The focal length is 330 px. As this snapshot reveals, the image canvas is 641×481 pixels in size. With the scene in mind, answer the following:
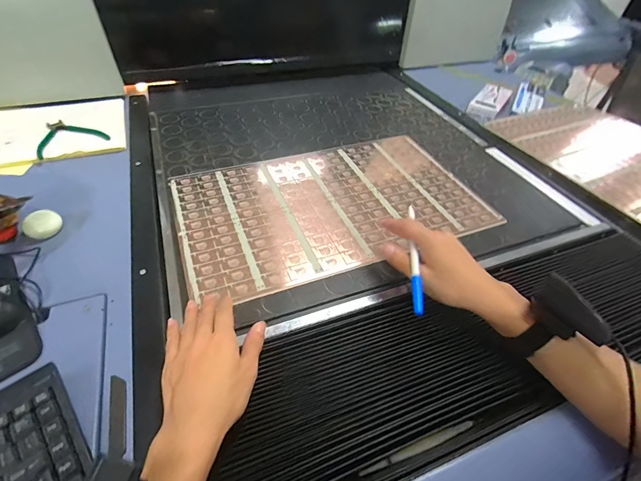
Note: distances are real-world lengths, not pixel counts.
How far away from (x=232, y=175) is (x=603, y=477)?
24.76 inches

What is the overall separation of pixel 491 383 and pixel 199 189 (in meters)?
0.51

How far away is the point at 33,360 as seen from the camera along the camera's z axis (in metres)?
0.35

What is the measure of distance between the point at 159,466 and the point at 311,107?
765mm

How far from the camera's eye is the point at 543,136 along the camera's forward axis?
76.6 cm

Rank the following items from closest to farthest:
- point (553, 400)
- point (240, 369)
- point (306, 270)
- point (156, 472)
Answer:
point (156, 472) < point (240, 369) < point (553, 400) < point (306, 270)

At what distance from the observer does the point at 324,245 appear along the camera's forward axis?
1.661ft

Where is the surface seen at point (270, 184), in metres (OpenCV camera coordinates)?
(-0.091, -0.103, 0.598)

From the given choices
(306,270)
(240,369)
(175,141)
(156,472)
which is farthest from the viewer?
(175,141)

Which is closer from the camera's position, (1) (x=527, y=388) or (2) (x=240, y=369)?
(2) (x=240, y=369)

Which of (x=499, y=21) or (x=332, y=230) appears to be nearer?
(x=332, y=230)

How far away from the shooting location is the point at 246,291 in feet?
1.44

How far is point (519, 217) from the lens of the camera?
23.44 inches

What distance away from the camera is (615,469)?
13.61 inches

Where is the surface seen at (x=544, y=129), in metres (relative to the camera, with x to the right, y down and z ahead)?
(0.516, -0.257, 0.786)

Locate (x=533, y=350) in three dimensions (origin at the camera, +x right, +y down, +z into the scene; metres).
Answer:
(0.225, 0.116, 0.363)

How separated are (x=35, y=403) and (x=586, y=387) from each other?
1.741ft

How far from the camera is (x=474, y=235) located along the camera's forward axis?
55.3 centimetres

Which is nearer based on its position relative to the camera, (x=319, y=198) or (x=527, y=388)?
(x=527, y=388)

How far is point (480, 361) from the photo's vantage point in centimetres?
38.7

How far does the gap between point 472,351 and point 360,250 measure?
195 millimetres

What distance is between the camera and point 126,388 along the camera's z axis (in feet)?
1.12

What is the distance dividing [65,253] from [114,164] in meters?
0.21
